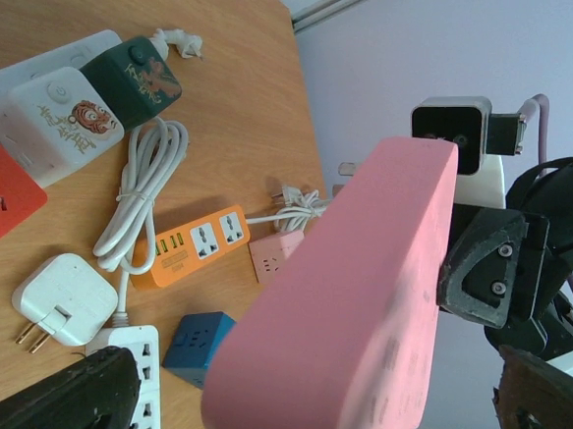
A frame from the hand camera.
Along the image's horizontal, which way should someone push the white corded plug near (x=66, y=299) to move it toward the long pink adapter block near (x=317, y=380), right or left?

right

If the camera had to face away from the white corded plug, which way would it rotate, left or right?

right

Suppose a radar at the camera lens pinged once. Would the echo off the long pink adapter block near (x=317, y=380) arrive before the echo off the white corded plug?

yes

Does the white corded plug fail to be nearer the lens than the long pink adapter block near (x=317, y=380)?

yes

